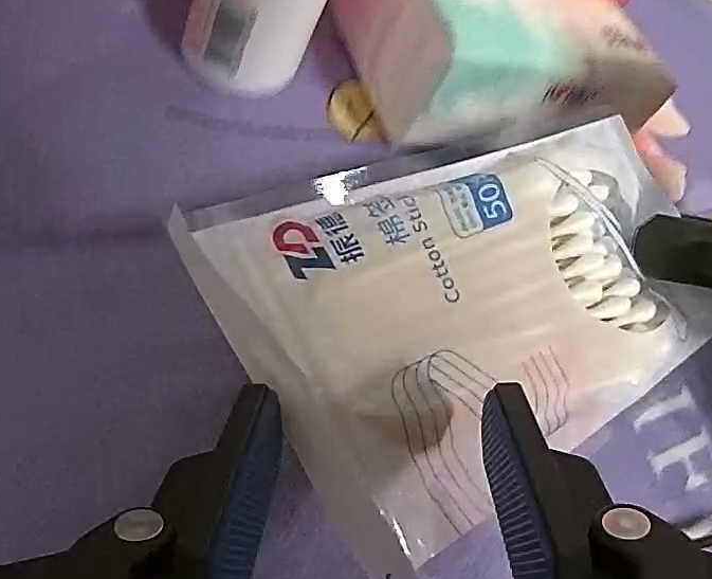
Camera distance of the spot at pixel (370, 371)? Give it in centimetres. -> 12.2cm
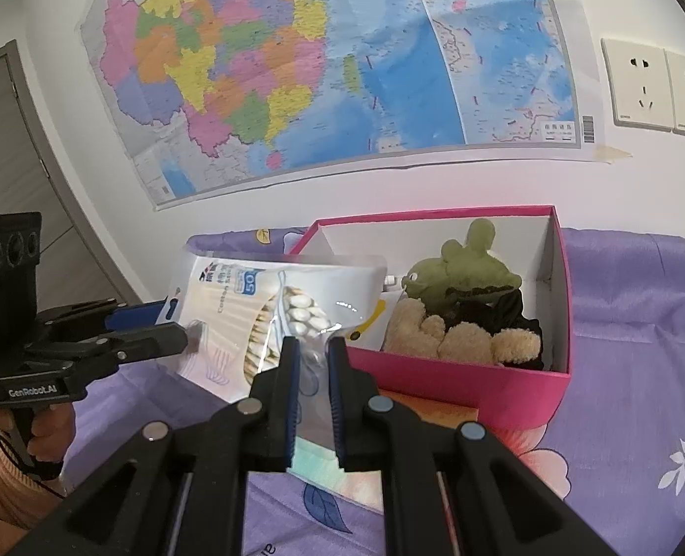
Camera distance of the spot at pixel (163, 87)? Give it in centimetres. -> 41.3cm
